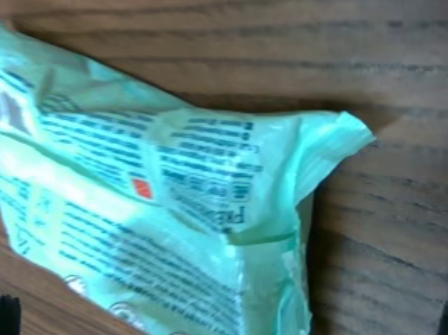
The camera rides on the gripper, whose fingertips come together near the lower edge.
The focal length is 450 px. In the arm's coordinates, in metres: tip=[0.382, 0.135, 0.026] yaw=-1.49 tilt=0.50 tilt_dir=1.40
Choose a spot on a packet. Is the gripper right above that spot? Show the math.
Packet: at (154, 187)
Spot straight below the gripper: (244, 297)
Gap right in the picture: about -0.025 m
Gap up in the picture: about 0.021 m
Picture right, in the arm's axes = (cos(yaw), sin(yaw)) = (cos(-1.49), sin(-1.49)) = (0.081, -0.997)
Picture up, in the arm's axes = (-sin(yaw), cos(yaw)) = (0.997, 0.081)
Move = gap right * picture right + gap up * picture up = -0.025 * (0.081, -0.997) + 0.021 * (0.997, 0.081) = (0.019, 0.027) m
Goal = tip + move = (0.382, 0.135) + (0.019, 0.027) = (0.401, 0.162) m
Length of the move = sqrt(0.019^2 + 0.027^2) = 0.033 m
Lined up (within 0.02 m)? 0.033 >= 0.02, so no
